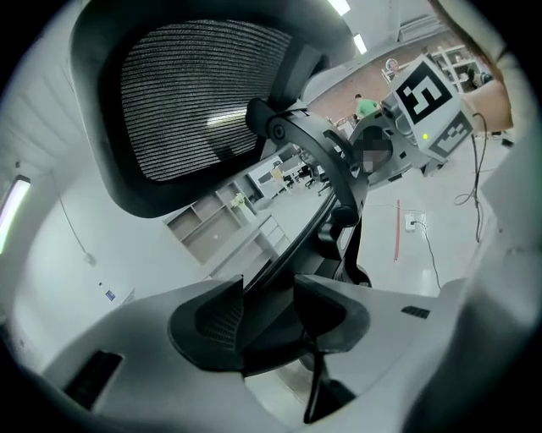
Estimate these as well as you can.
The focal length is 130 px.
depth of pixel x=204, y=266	1.16 metres
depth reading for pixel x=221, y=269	0.99 metres
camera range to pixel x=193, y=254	1.22 metres
